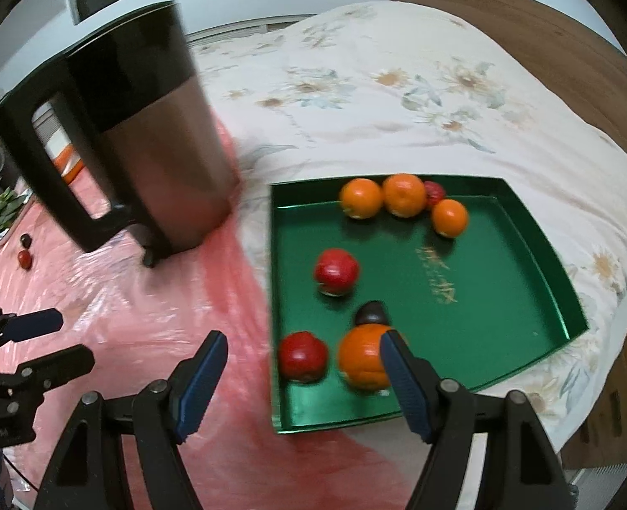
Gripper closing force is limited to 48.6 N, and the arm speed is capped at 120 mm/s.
Q1. Which of these two is further from the camera: the dark plum at (371, 313), the green tray at (520, 278)?
A1. The green tray

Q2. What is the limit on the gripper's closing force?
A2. The gripper's closing force is limited to 48.6 N.

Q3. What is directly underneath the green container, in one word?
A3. Tablecloth

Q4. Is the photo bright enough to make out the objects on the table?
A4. Yes, the scene is well lit and the objects are easy to make out.

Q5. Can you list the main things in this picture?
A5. Tray, fruit, pitcher, plastic sheet, tablecloth, grippers

